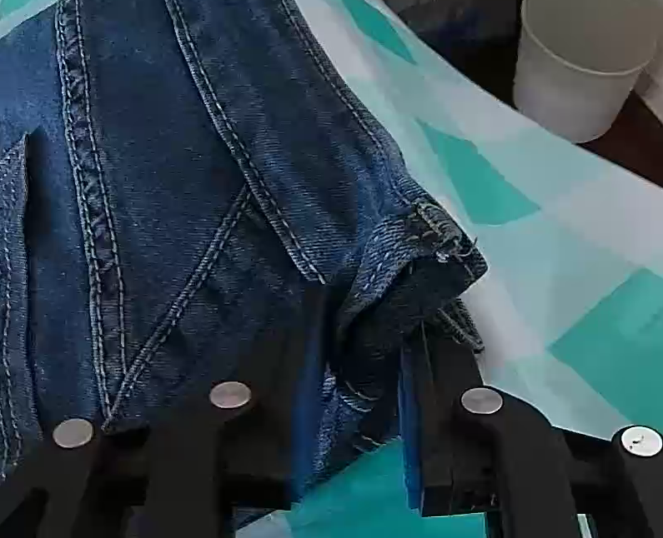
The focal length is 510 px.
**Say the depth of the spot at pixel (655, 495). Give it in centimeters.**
Close to 5.7 cm.

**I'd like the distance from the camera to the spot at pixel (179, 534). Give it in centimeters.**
That's 5.9 cm.

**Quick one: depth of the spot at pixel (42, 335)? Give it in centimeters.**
Somewhere near 14.1 cm.

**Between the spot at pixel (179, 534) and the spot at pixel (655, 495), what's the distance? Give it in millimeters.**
~64 mm

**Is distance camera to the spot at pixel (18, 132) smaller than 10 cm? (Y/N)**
N.

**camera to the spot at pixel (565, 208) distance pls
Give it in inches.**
Looks like 8.1 in.

